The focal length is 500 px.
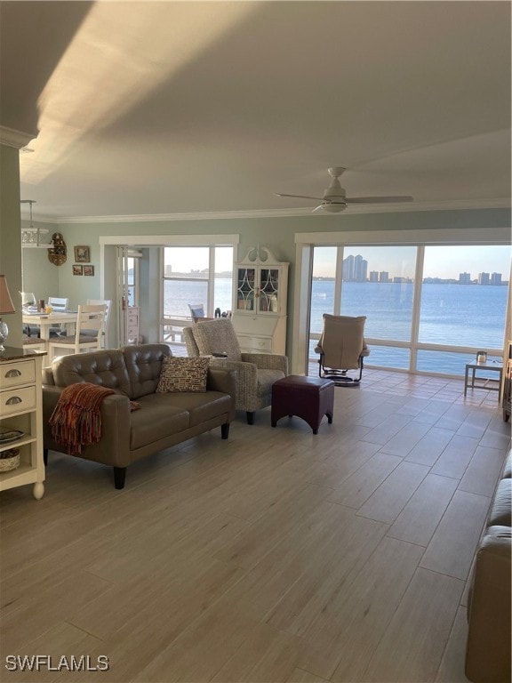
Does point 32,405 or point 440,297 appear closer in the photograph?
point 32,405

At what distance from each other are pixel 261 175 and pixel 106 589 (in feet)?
13.2

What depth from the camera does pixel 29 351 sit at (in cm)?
316

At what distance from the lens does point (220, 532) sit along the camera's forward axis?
2.84 meters

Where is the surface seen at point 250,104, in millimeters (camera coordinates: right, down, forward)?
(-35, -1423, 2984)

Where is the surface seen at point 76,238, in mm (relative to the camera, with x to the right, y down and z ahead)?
(-3541, -2020, 9773)

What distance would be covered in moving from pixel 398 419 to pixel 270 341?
252 cm

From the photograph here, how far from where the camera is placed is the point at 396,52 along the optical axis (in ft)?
7.46

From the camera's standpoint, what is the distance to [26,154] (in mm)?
4500

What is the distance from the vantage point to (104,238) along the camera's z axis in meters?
9.32

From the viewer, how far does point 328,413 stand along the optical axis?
4984mm

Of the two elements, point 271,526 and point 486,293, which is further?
point 486,293

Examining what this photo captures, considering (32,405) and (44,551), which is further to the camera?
(32,405)

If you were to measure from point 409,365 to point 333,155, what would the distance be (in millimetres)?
5103

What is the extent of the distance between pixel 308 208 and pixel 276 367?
2729mm

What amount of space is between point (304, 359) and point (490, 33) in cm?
565

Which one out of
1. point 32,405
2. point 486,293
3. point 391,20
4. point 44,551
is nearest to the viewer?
point 391,20

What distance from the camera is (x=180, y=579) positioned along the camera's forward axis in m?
2.39

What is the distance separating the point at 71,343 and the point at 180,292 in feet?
11.9

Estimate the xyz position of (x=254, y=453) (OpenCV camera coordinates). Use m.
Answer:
(-0.01, 0.93, 4.15)

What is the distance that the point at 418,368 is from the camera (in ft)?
27.3

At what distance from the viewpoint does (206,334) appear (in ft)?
17.0

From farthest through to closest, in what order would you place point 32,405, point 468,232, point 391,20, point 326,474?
point 468,232, point 326,474, point 32,405, point 391,20
